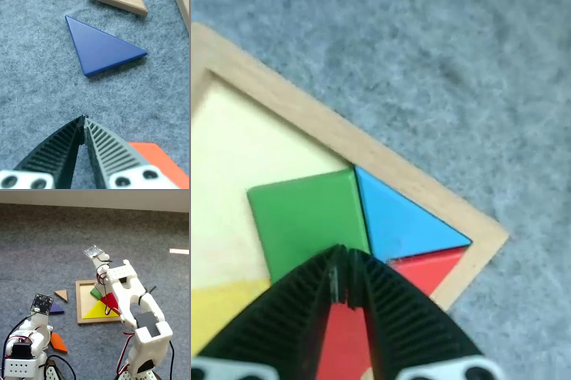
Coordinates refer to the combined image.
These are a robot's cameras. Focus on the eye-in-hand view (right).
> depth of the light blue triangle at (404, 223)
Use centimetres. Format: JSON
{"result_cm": 12.0}
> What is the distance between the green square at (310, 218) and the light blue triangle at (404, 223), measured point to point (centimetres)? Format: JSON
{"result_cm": 3.1}
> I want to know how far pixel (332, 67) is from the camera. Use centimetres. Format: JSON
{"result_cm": 11.3}
